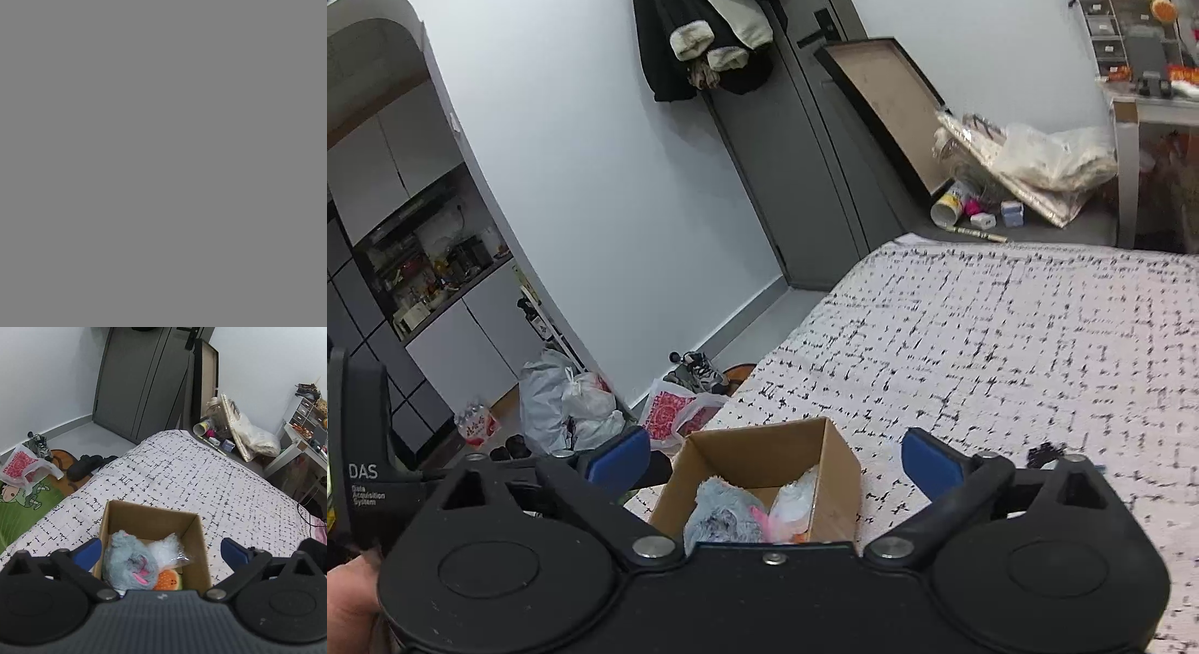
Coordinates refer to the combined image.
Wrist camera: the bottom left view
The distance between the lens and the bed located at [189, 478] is 0.541 meters.
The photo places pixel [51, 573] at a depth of 0.073 meters.
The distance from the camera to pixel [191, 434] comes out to 0.866 meters.
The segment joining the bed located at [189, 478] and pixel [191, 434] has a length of 0.405 meters.
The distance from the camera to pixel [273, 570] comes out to 0.075 meters.
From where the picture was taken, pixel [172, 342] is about 0.947 meters away.
